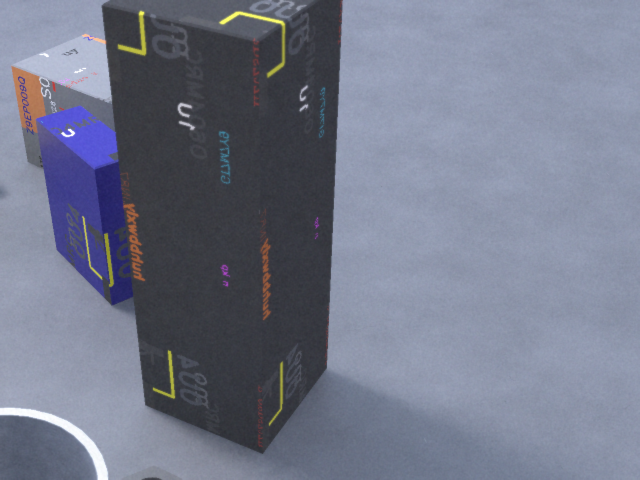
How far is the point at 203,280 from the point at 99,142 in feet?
0.444

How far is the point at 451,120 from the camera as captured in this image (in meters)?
0.705

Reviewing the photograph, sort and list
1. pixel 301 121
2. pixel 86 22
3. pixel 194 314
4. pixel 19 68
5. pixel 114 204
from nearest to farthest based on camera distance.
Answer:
1. pixel 301 121
2. pixel 194 314
3. pixel 114 204
4. pixel 19 68
5. pixel 86 22

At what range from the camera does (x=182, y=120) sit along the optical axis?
1.139 feet

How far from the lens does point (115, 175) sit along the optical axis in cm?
47.3

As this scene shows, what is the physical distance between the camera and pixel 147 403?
1.474 feet

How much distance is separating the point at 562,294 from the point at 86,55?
33.5cm

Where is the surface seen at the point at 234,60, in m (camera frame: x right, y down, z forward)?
(-0.029, -0.062, 0.322)

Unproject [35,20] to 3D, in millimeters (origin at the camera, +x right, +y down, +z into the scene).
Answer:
(-255, -197, 842)

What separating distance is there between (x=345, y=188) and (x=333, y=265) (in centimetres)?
8.7

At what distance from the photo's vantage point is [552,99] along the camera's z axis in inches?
29.09

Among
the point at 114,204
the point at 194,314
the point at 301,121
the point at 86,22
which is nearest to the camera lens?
the point at 301,121

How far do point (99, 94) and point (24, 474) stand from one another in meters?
0.288

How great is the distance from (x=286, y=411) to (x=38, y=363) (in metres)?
0.132

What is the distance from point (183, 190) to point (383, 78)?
0.425 metres

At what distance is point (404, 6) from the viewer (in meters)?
0.895

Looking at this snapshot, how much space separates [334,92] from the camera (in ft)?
1.261

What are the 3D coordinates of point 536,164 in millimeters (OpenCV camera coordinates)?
(151, -53, 654)

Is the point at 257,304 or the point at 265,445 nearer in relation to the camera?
the point at 257,304

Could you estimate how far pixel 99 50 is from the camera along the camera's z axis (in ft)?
2.023

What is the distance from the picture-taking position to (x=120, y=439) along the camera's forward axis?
434 millimetres

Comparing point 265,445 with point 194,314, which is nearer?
point 194,314
